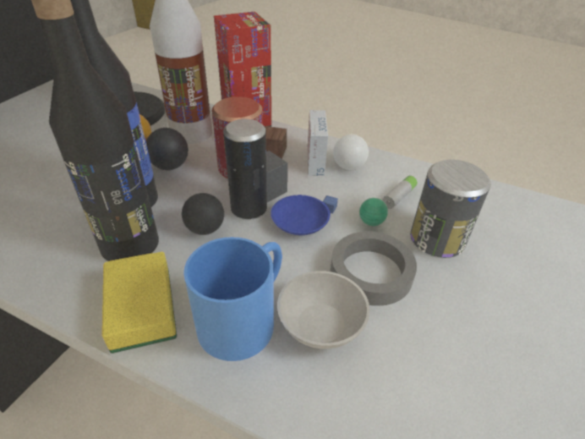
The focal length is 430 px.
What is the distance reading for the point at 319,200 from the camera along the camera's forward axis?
2.047ft

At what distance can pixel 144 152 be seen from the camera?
0.588m

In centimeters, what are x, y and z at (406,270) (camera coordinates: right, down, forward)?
(13.7, 6.1, 51.9)

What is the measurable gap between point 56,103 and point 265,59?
0.343 meters

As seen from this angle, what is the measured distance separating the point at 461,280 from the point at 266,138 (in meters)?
0.372

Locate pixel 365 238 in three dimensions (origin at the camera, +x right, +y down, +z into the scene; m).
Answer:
(0.095, 0.024, 0.560)

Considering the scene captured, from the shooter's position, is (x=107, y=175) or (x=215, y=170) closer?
(x=107, y=175)

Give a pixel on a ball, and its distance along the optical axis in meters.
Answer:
(166, 148), 0.658 meters

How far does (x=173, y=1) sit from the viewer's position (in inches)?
24.89

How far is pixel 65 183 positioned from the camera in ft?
2.205

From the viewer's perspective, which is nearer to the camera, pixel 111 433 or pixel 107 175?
pixel 107 175

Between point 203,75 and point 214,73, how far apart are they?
2136 millimetres

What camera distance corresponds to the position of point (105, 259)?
552mm

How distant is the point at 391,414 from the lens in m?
0.410

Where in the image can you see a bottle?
[95, 138]

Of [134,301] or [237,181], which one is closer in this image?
[134,301]

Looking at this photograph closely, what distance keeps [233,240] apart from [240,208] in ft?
0.519

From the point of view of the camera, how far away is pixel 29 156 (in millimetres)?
726

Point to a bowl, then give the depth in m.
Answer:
(300,214), 0.623 m

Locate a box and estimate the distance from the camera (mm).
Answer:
(245, 58), 662 mm

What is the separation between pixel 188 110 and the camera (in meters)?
0.725
